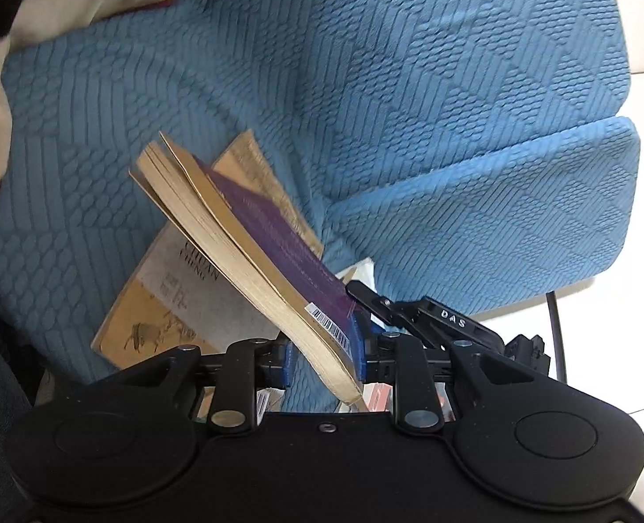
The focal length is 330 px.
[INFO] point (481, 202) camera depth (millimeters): 435
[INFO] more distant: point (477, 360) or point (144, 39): point (144, 39)
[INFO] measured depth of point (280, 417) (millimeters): 64
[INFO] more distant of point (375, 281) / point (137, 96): point (375, 281)
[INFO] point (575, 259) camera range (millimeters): 505
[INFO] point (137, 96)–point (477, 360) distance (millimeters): 282
